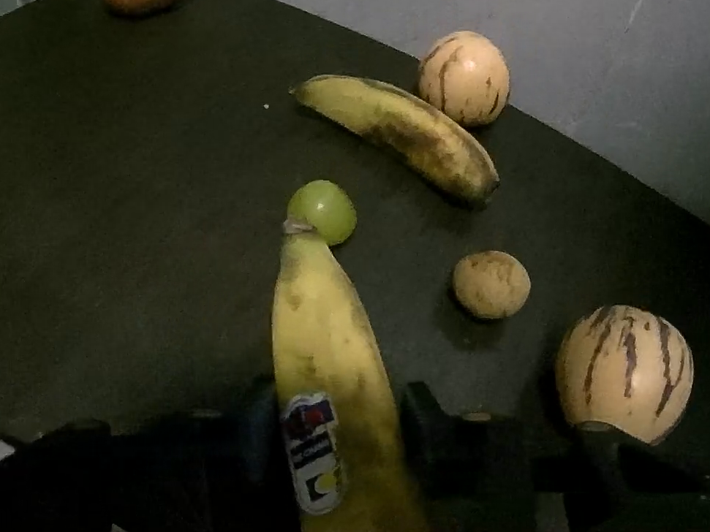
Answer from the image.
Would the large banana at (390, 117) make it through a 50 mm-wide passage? yep
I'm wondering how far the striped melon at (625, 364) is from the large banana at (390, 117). 152 mm
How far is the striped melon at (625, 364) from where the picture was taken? 152 mm
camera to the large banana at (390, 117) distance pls 246 mm
